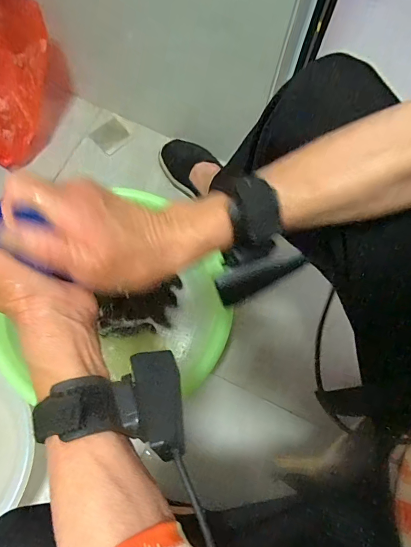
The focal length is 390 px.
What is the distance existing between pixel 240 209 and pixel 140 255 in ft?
0.242

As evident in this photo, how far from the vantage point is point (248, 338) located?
2.183ft

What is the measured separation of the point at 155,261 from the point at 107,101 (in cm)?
68.6

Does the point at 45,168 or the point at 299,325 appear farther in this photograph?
the point at 45,168

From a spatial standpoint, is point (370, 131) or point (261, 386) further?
point (261, 386)

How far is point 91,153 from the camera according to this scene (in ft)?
2.750

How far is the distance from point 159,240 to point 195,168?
51.5cm

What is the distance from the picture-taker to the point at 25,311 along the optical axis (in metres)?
0.238

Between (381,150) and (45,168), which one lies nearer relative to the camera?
(381,150)

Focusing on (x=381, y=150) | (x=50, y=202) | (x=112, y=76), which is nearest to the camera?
(x=50, y=202)

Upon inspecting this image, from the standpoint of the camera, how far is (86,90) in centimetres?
83.7

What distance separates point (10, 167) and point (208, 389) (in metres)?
0.584

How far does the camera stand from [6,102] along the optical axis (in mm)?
737

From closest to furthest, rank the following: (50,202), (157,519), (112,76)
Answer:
(157,519) < (50,202) < (112,76)

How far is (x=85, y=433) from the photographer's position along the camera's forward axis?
20.0cm

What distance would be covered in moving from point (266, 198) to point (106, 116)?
2.285 ft

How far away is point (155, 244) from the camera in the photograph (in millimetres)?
267

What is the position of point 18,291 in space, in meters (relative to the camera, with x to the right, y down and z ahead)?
(-0.120, 0.013, 0.238)

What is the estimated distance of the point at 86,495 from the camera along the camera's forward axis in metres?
0.179

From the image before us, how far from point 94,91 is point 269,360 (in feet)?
2.064

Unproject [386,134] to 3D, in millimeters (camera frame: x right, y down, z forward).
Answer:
(114, -84, 284)

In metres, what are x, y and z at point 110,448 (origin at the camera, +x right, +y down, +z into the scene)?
(-0.054, 0.100, 0.202)

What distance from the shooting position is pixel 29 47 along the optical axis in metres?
0.718
